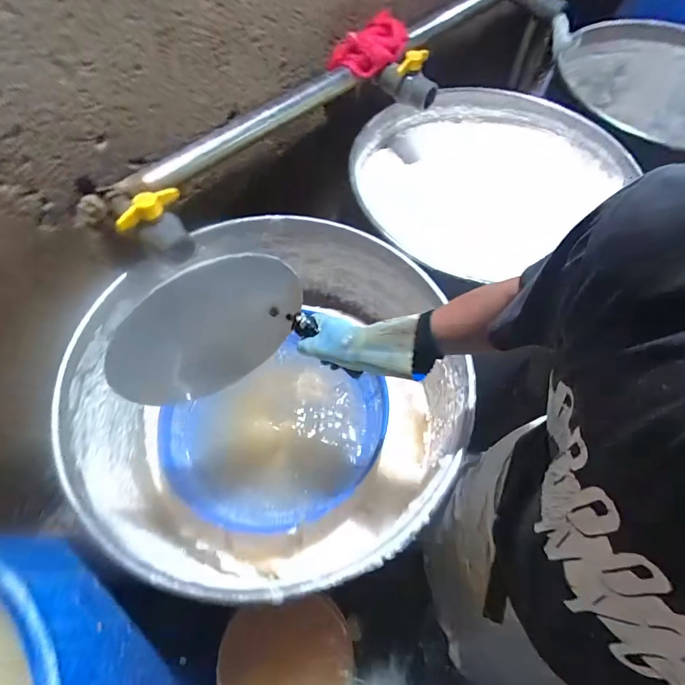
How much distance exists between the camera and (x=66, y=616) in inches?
22.40

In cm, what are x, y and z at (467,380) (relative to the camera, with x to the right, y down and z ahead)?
(24.7, 7.6, 77.9)

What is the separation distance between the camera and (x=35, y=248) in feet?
2.629

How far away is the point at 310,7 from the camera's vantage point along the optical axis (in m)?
0.944

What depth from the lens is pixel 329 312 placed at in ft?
3.975

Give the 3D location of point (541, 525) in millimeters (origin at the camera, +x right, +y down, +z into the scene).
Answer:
(179, 165, 355)

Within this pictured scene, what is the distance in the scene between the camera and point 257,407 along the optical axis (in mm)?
1055

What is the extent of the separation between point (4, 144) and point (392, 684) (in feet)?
5.009

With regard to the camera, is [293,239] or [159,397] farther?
[293,239]

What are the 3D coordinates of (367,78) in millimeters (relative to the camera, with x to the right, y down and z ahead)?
(65, -693, 1036)

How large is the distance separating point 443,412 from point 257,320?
0.464m

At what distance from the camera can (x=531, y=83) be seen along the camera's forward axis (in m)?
1.877

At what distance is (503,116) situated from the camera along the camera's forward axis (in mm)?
1300

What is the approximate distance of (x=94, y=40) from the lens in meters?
0.668

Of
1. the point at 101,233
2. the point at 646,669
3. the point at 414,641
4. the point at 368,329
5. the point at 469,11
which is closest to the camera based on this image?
the point at 646,669

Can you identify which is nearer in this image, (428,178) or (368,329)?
(368,329)

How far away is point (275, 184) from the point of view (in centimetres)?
150.7

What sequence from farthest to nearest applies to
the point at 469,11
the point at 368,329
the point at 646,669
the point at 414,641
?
the point at 469,11, the point at 414,641, the point at 368,329, the point at 646,669

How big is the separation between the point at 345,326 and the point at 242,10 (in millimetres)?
714

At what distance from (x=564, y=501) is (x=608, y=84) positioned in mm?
2041

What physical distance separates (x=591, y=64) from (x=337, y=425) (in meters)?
1.745

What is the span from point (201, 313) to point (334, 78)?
2.562 feet

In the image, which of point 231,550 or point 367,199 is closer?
point 231,550
